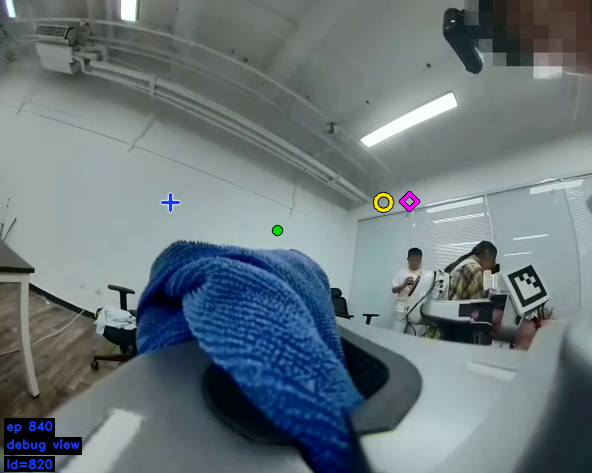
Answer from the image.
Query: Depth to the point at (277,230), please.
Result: ~9 feet
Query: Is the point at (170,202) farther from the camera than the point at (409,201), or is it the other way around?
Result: the point at (409,201)
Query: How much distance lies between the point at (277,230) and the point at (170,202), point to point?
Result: ~5 feet
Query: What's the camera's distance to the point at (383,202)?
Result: ~10 feet
